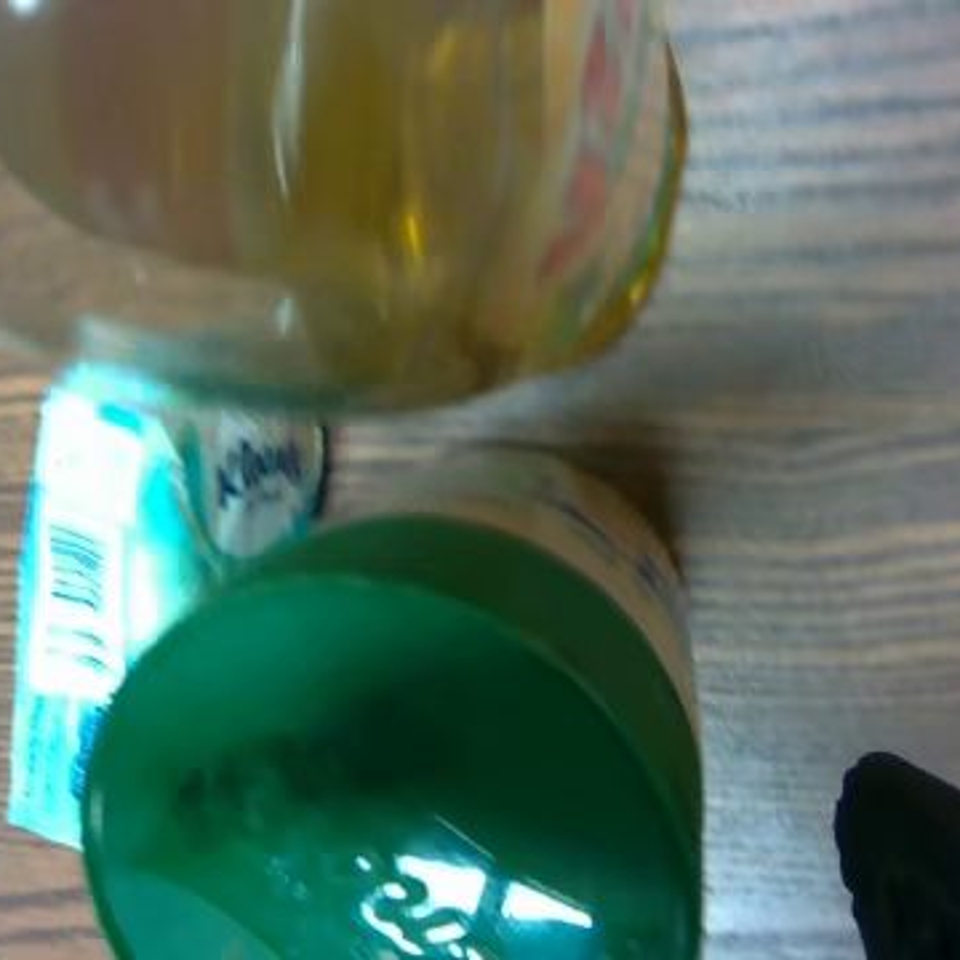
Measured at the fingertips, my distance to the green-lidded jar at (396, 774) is 0.013 m.
